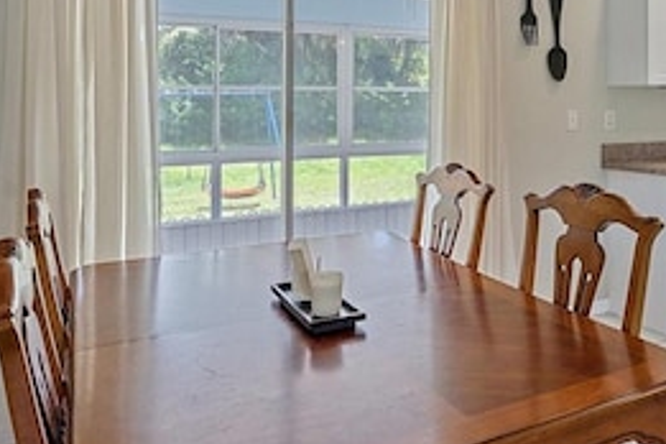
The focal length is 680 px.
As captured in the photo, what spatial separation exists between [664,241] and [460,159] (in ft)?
4.11

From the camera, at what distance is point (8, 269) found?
3.88 feet

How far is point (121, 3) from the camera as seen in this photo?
9.48 feet

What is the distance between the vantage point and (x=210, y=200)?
3.34 m

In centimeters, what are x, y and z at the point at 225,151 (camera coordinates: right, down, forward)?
(-45, -34, 332)

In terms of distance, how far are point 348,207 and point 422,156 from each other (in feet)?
1.51

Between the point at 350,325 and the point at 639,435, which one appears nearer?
the point at 639,435

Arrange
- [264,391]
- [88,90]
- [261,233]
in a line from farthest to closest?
[261,233] > [88,90] > [264,391]

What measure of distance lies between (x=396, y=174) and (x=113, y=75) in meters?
1.39

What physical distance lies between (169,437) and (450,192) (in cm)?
137

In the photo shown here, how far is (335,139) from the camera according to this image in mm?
3454

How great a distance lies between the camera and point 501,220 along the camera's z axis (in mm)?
3547

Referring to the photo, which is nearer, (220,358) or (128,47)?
(220,358)

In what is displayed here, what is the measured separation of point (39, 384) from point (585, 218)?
1205mm

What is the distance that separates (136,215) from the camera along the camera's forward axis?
9.95 ft

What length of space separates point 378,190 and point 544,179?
97cm

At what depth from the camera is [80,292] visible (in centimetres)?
216

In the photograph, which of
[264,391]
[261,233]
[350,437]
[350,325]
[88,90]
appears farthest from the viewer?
[261,233]

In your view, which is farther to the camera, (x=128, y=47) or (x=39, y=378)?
(x=128, y=47)

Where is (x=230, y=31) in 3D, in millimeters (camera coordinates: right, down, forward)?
(-439, -886, 3235)

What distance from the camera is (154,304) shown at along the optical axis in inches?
78.1

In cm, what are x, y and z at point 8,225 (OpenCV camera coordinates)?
(-113, -2, 292)

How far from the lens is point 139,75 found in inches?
116
